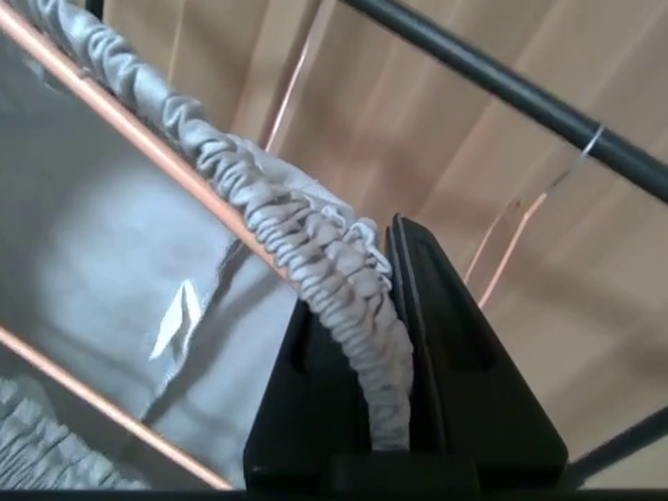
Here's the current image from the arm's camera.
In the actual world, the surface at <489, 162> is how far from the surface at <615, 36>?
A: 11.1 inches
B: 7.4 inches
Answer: B
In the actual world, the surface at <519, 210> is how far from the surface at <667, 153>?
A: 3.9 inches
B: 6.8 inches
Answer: B
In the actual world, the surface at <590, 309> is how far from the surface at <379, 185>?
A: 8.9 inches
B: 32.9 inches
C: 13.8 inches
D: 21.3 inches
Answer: C
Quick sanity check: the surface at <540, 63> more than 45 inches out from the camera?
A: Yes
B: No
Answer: B
